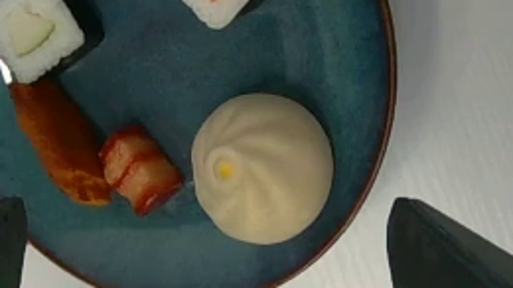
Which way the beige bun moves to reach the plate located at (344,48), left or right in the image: right.
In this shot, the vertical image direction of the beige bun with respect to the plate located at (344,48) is down.
